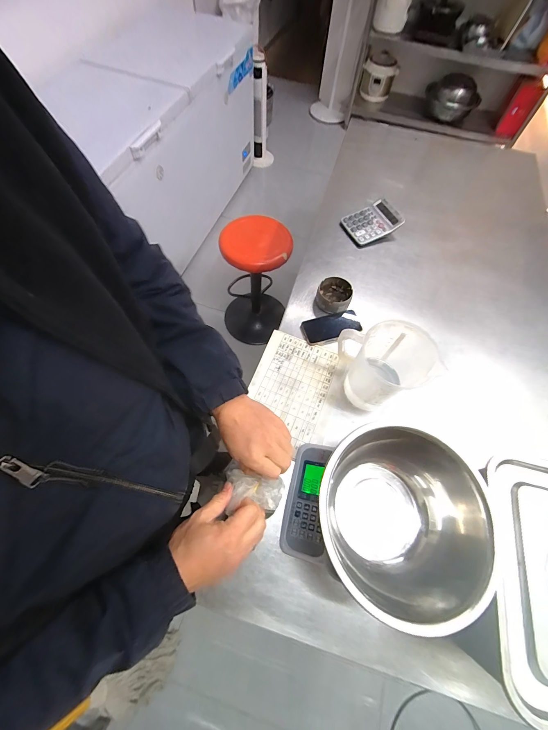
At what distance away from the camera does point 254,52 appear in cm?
175.0

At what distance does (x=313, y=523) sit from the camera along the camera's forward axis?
1.852 feet

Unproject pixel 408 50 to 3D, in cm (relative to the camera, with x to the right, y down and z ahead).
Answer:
(84.8, -198.7, 182.1)

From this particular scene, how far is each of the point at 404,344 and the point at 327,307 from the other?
260 millimetres

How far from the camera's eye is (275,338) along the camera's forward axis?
0.795 meters

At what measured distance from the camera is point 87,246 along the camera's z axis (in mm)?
234

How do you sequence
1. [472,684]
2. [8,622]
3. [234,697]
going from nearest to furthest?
[8,622]
[472,684]
[234,697]

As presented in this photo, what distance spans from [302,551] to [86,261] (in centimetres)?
57.7

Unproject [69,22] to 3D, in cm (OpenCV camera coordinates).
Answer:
(-94.7, -158.5, 133.4)

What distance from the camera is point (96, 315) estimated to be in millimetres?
233

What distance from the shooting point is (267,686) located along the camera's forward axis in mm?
1390

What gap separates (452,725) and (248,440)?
1.731 m

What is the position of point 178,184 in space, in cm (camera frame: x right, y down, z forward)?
(-65.3, -124.0, 198.0)

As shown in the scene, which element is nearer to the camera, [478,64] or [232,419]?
[232,419]

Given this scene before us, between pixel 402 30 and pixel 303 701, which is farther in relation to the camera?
pixel 402 30

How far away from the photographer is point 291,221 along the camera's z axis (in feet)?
6.889

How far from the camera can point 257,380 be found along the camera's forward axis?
2.434 ft

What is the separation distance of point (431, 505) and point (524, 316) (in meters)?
0.719

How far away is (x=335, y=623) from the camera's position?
1.733 feet

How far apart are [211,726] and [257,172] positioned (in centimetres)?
338.0

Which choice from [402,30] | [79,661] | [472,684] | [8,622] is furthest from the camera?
[402,30]

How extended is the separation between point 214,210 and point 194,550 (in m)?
2.365

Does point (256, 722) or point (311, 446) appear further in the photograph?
point (256, 722)
